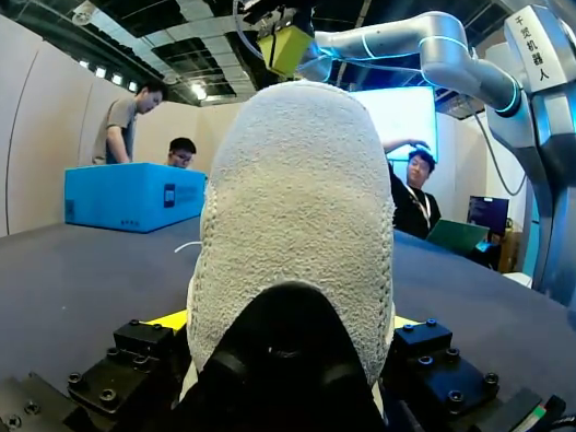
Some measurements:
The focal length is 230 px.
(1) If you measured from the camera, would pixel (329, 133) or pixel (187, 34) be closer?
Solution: Pixel (329, 133).
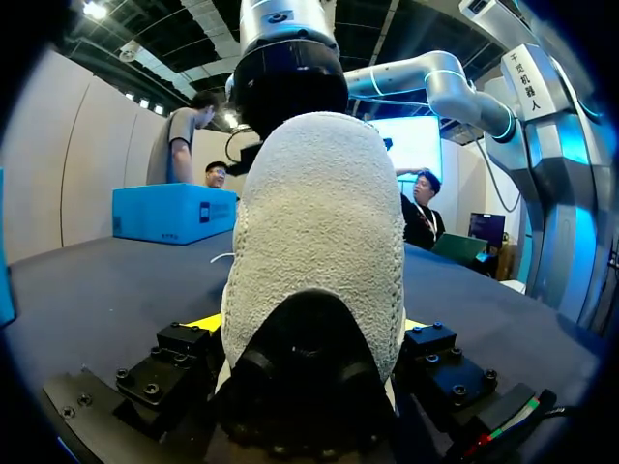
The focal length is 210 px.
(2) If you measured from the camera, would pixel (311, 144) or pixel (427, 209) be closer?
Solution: Pixel (311, 144).
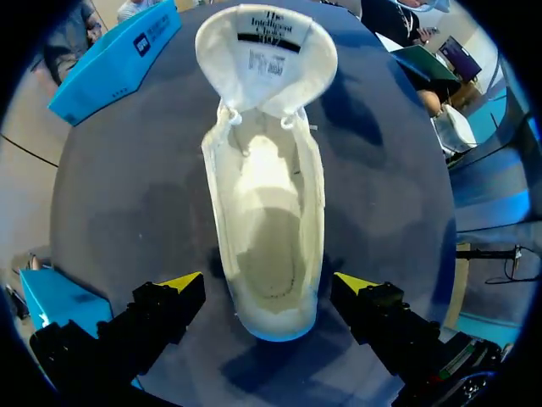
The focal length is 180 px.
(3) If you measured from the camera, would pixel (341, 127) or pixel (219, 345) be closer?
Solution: Pixel (219, 345).
